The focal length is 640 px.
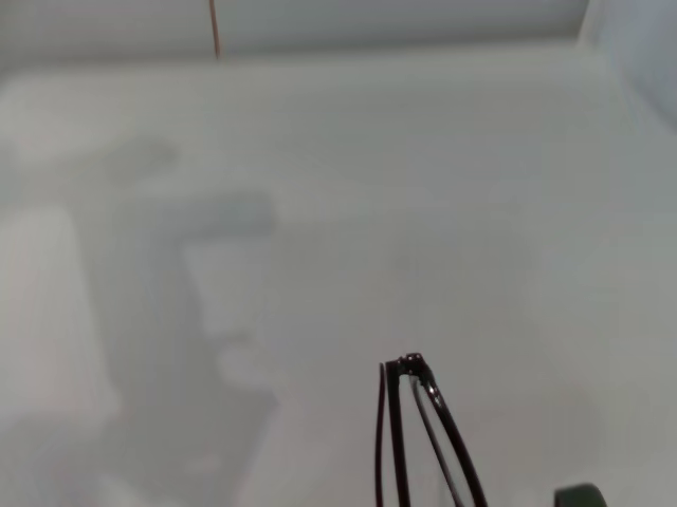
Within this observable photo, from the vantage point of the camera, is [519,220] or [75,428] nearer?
[75,428]

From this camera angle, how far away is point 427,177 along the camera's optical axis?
21.98 inches

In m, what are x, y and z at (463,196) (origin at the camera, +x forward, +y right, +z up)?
(0.542, 0.100, 0.049)

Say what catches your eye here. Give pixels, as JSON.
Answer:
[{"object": "glasses", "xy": [398, 428]}, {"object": "case", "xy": [577, 494]}]

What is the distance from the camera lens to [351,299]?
464mm

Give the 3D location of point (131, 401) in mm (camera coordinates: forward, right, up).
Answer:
(405, -134, -92)

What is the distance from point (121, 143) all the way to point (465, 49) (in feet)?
1.294

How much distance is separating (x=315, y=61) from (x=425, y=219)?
27.2 centimetres

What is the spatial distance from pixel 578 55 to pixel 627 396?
17.40 inches

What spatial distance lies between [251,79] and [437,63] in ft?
0.670

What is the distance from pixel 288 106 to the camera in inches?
24.73

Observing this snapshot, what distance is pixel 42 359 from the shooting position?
42.2cm

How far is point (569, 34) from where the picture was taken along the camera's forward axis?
742mm

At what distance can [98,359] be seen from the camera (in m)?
0.423

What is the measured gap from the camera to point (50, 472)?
1.221 feet

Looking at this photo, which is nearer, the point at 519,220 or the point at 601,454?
the point at 601,454

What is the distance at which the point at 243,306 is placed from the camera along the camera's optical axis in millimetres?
457

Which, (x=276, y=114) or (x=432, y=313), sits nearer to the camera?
(x=432, y=313)
